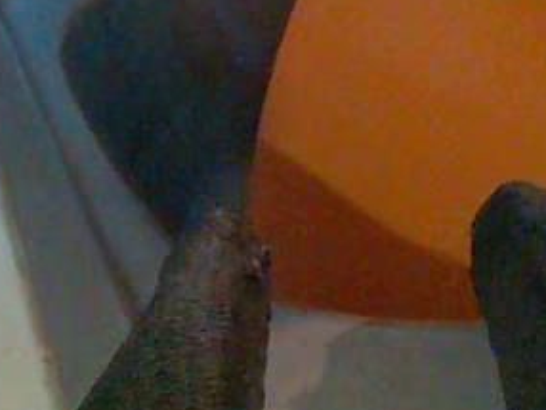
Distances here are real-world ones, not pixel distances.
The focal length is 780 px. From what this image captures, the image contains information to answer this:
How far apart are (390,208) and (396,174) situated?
0.047ft

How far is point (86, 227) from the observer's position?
0.746 ft

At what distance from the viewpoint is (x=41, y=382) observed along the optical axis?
18.5cm

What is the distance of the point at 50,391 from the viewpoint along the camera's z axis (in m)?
0.18

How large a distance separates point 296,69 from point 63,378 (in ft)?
0.61

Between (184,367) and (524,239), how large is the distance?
0.04 meters

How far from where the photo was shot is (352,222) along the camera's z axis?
1.038 ft

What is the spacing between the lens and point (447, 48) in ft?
0.88

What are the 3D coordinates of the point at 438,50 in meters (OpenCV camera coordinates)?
(0.058, -0.055, 0.270)

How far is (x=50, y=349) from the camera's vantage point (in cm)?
18.9

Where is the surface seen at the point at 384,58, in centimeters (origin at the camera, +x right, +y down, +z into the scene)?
(4.3, -5.6, 29.2)

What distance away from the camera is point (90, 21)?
0.38 meters

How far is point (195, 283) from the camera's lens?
0.265ft

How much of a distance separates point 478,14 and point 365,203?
0.301ft

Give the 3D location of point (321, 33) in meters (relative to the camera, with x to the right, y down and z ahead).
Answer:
(0.020, -0.070, 0.316)

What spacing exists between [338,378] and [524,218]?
0.08m

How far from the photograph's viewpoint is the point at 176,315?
0.07 metres
